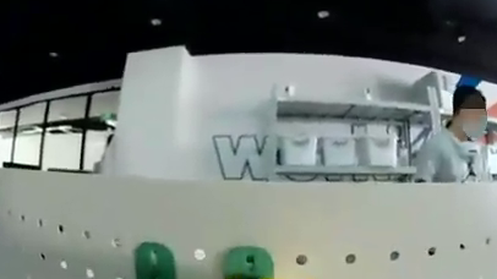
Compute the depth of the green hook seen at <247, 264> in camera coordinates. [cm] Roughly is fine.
12
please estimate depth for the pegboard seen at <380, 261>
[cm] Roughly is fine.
12
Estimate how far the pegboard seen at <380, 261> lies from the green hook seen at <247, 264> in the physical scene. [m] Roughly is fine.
0.07
